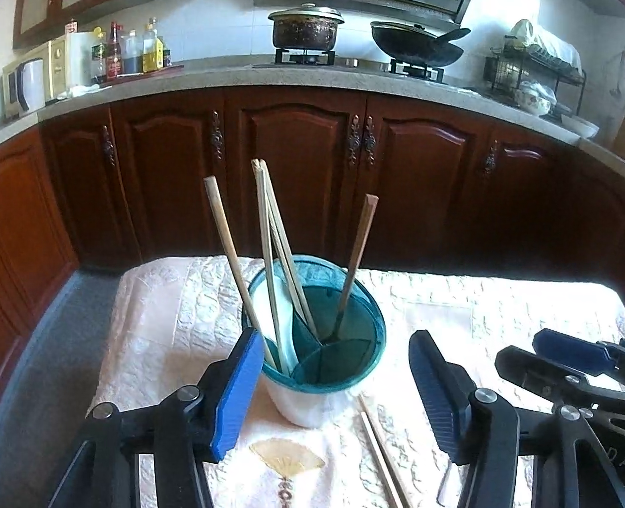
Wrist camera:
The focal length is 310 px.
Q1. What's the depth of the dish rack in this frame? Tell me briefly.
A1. 0.879 meters, roughly.

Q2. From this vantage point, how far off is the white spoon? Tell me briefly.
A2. Maybe 0.274 meters.

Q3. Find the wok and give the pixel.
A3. 413,42

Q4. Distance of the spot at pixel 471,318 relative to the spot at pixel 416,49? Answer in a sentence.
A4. My estimate is 0.875 meters.

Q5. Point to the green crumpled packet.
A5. No green crumpled packet in view, so I can't say.

